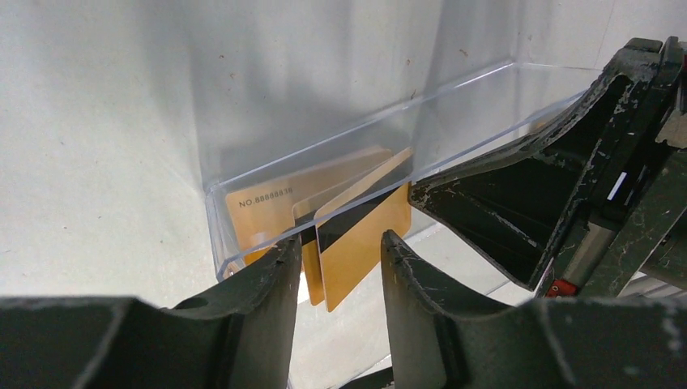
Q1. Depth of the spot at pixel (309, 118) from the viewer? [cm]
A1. About 16.8 cm.

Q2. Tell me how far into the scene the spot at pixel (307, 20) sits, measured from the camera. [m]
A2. About 0.150 m.

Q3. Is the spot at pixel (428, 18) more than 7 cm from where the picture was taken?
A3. Yes.

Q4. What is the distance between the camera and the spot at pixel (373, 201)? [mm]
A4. About 181 mm.

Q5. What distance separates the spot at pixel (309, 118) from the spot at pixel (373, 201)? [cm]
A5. About 5.3 cm.

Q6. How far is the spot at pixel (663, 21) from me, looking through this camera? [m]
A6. About 0.251 m.

